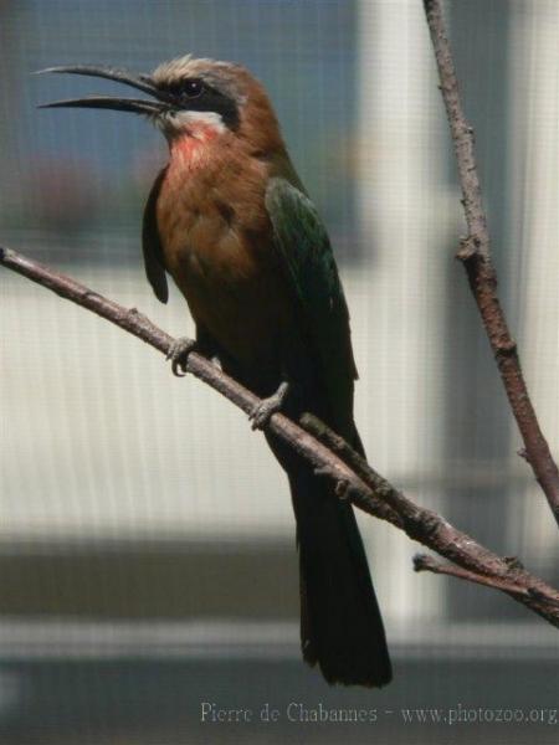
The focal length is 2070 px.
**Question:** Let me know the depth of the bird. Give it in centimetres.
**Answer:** 67 cm

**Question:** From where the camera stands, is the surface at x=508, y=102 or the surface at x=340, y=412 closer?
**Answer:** The surface at x=340, y=412

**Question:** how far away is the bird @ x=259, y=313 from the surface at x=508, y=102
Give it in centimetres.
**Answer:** 21 cm

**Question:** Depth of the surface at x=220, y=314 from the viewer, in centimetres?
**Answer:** 67 cm

